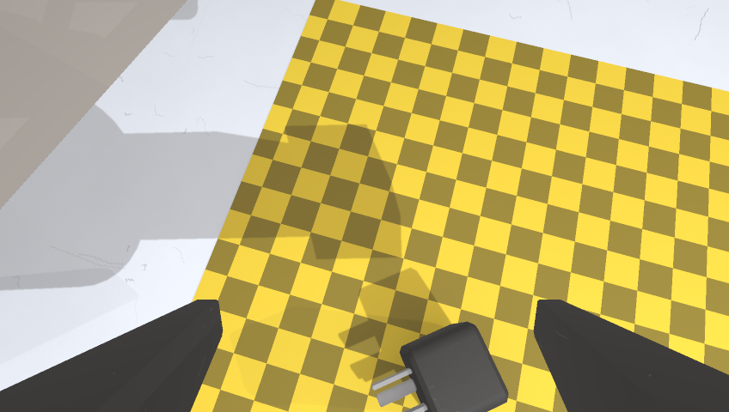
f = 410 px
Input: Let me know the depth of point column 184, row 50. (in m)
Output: ~0.218 m
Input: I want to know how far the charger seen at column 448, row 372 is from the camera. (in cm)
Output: ~13.5 cm
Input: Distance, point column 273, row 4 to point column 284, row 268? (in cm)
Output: ~14.8 cm
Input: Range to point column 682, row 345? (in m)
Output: ~0.173 m
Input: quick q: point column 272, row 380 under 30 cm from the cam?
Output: Yes
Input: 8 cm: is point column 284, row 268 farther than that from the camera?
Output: Yes
